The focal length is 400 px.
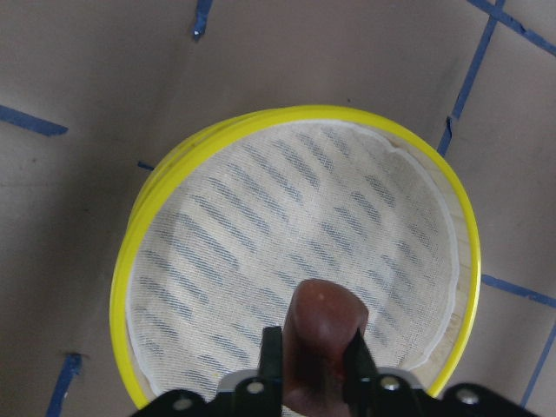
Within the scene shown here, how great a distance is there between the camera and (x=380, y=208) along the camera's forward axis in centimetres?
26.9

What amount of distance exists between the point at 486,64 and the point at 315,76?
17.3cm

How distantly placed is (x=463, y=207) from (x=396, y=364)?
123 millimetres

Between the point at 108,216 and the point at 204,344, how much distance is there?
125 mm

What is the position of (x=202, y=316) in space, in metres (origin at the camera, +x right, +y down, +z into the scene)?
(-0.047, 0.064, 0.243)

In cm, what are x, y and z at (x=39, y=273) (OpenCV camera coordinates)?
(-17.6, 4.6, 29.3)

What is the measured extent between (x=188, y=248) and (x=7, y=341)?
0.577ft

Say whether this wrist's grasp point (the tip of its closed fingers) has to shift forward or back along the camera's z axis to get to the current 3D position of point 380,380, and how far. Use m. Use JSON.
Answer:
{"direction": "back", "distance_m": 0.045}

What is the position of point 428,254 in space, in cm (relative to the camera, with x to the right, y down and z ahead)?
(10.4, 3.2, 28.3)

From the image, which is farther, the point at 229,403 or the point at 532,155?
the point at 532,155

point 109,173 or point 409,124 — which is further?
point 409,124

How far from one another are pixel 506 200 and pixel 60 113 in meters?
0.410

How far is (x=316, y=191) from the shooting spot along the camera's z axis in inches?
9.97

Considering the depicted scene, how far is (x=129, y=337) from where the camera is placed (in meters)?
0.211

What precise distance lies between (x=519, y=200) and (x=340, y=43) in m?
0.248

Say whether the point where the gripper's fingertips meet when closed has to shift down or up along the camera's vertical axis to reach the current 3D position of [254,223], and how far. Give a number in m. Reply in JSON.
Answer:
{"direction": "up", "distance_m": 0.049}

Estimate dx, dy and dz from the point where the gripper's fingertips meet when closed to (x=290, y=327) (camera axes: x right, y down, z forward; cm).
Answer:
(-0.9, -1.3, -0.7)

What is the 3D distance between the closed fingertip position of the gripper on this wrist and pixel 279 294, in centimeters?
9.8

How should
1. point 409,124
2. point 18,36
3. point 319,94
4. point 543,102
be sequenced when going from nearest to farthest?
1. point 18,36
2. point 319,94
3. point 409,124
4. point 543,102

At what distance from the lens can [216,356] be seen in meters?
0.250

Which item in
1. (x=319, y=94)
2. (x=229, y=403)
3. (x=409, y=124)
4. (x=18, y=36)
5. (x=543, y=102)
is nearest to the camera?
(x=229, y=403)

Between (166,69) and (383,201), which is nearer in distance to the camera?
(383,201)

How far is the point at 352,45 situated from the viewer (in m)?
0.335

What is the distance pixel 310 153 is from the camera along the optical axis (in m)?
0.247

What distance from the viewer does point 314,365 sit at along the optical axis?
146 millimetres

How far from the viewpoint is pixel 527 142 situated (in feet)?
1.332

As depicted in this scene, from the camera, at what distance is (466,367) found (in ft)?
1.416
